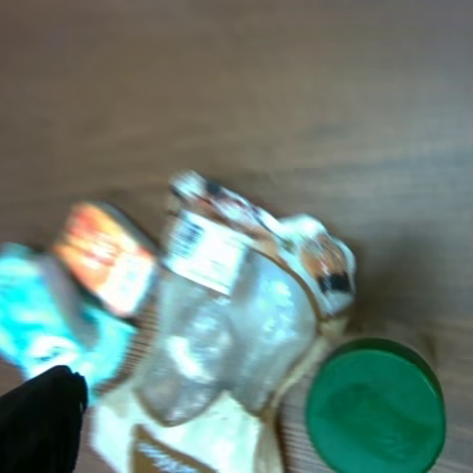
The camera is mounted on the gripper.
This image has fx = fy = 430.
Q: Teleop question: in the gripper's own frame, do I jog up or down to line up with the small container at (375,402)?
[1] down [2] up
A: 1
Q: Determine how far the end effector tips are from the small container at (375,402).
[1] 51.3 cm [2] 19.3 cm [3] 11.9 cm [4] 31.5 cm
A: 3
